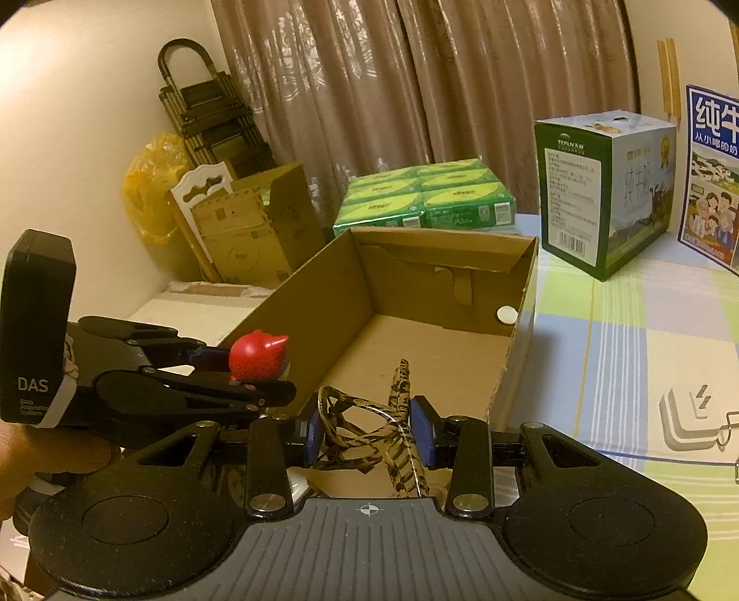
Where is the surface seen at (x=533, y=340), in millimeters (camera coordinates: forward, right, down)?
(360, 185, 24)

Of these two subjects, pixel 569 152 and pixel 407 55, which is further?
pixel 407 55

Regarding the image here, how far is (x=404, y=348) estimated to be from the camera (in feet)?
1.30

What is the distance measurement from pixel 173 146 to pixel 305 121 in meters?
0.66

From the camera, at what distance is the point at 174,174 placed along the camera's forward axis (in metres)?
1.18

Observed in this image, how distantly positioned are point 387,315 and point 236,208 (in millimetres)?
880

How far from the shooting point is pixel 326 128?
4.850ft

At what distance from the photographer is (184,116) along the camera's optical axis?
1.30m

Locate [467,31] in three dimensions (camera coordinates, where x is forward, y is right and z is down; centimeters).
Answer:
(94.4, 37.4, -110.6)

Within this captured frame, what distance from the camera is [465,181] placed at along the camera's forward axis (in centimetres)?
51.5

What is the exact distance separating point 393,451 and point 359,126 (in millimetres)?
1625

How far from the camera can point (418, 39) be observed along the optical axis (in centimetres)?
98.2

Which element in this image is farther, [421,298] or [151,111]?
[151,111]

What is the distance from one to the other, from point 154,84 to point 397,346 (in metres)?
1.79

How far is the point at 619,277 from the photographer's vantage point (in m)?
0.40

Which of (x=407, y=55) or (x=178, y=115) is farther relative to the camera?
(x=178, y=115)

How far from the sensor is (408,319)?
43.3 centimetres
